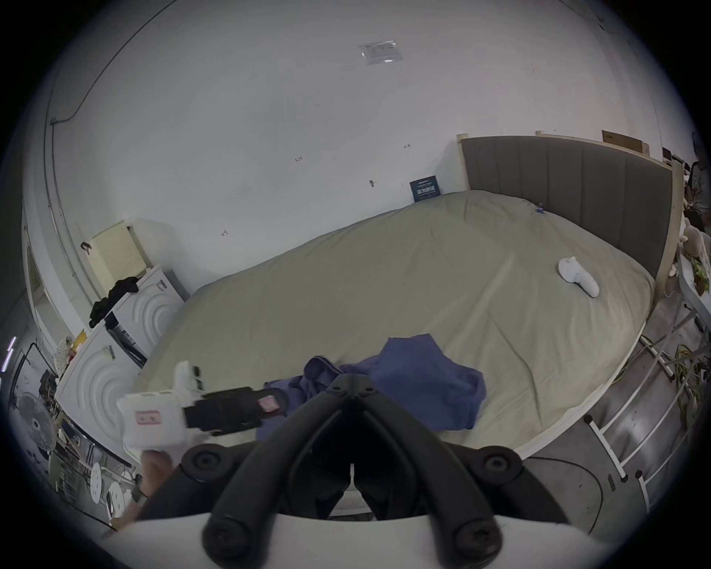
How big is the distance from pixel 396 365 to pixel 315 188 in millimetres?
1105

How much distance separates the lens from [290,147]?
0.97 metres

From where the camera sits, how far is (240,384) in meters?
0.44

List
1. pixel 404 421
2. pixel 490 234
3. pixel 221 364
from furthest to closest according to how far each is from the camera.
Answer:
pixel 490 234 > pixel 221 364 > pixel 404 421

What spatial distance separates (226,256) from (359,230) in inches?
36.78

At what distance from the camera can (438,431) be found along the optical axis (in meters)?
0.24

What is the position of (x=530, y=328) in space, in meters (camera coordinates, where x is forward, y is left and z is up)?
(0.307, -0.334, -0.083)

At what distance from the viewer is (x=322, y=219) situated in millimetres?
1207

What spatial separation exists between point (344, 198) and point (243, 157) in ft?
2.16

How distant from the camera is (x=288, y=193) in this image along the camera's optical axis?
3.633 ft

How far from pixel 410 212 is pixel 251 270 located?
3.102 ft

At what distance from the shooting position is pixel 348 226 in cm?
115.8

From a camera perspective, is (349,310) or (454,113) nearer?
(349,310)

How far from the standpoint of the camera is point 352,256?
796mm

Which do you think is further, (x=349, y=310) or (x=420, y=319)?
(x=349, y=310)

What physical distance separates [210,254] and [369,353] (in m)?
1.38

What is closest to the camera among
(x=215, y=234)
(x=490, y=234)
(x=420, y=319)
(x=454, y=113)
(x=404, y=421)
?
(x=404, y=421)

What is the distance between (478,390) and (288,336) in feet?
1.51

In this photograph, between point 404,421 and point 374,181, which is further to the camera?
point 374,181

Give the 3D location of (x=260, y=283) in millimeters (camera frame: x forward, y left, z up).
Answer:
(909, 436, 5)

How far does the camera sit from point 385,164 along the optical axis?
107.1 centimetres

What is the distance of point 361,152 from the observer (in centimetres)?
102.8

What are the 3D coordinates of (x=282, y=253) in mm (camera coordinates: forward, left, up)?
(1182, 430, 183)
